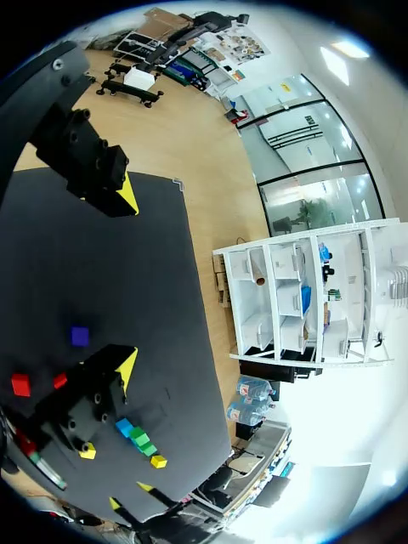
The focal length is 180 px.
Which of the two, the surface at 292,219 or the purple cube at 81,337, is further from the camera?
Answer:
the surface at 292,219
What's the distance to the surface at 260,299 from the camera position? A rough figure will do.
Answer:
2.0 meters
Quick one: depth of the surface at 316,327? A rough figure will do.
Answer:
1.6 meters
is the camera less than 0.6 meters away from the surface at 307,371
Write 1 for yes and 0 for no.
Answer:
0
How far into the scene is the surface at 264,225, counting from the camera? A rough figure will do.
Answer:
2.8 meters
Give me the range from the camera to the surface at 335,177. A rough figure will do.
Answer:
1.9 meters
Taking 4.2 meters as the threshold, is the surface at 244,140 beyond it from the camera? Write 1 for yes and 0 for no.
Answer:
0
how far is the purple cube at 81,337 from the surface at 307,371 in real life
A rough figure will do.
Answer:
2.0 meters
